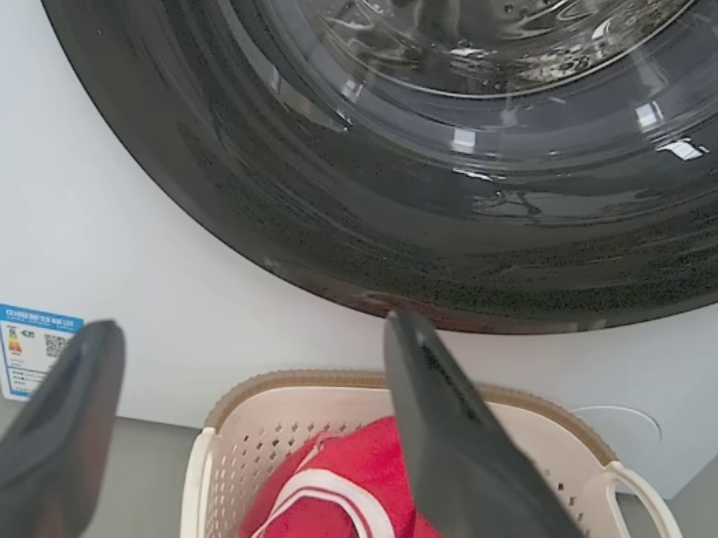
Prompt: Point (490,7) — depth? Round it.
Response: 13 inches

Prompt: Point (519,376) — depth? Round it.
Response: 19 inches

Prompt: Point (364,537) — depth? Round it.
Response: 14 inches

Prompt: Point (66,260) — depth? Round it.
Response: 16 inches

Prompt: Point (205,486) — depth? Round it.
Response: 15 inches

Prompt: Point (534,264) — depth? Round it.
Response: 15 inches

